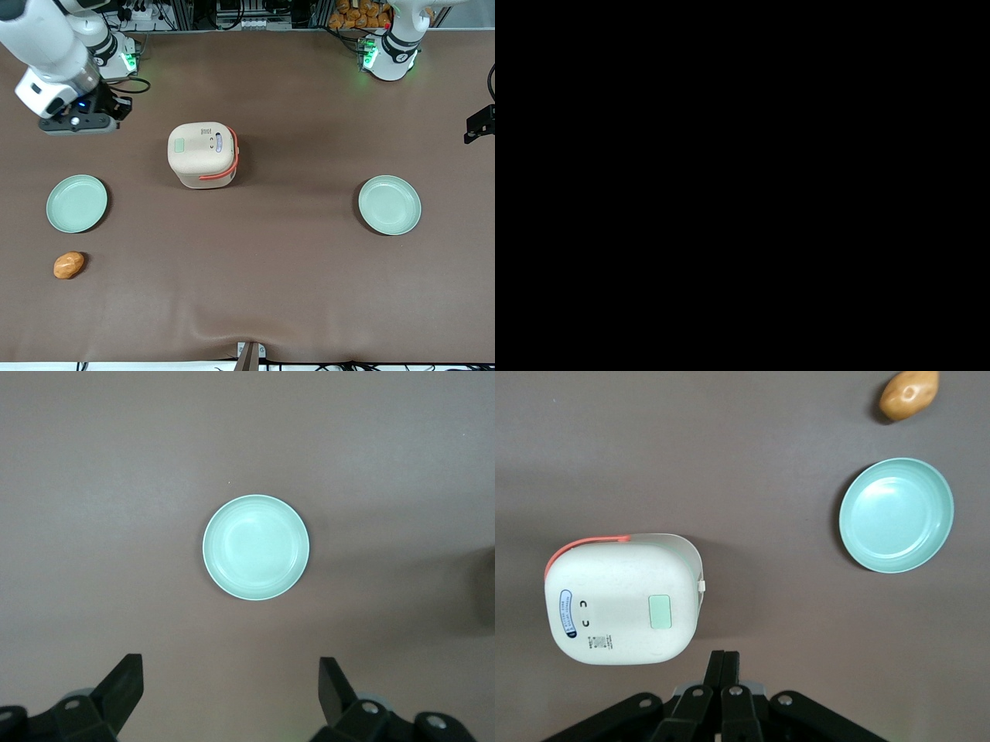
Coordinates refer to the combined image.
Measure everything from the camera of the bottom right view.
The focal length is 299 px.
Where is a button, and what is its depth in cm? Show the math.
Position in the image: (658, 610)
Opposite edges: (658, 595), (661, 630)
Size in the image = √((661 − 658)² + (630 − 595)²) = 35 px
Real size ≈ 4.4 cm
Distance from the camera = focal length × real size ÷ size in the image = 299 × 4.4 ÷ 35 = 37.6 cm
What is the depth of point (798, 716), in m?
0.092
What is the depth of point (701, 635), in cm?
56.7
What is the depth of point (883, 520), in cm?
52.5
